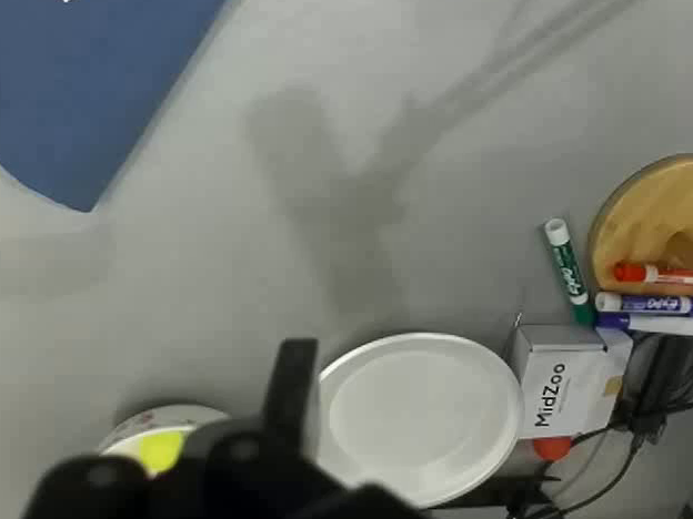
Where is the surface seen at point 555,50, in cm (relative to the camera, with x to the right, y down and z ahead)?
(16.3, -16.3, 62.8)

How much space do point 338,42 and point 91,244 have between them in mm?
251

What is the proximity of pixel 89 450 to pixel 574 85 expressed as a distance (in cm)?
53.7

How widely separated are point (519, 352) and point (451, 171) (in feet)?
0.638

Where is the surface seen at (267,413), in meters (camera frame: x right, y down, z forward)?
(-0.012, 0.024, 0.128)

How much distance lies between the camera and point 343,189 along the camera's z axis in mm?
660

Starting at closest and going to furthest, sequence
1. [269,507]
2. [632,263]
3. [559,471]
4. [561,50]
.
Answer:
[269,507], [561,50], [632,263], [559,471]

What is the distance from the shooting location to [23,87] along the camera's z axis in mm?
542

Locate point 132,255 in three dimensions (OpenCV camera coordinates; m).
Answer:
(-0.171, -0.003, 0.663)

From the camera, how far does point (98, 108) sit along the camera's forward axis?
21.86 inches

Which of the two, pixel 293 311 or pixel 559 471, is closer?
pixel 293 311

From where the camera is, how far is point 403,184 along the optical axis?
665mm

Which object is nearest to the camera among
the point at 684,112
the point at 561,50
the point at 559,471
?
the point at 561,50

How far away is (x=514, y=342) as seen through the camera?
0.761 meters

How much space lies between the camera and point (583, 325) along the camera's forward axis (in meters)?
0.758

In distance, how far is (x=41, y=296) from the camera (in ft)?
2.202

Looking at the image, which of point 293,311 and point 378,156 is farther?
point 293,311

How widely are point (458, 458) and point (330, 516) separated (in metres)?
0.742

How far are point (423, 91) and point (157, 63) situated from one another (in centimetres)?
20.2

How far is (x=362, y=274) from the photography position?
70.3 cm

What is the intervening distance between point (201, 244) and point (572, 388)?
1.219ft

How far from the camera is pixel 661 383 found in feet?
2.618

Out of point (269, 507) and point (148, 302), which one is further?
point (148, 302)
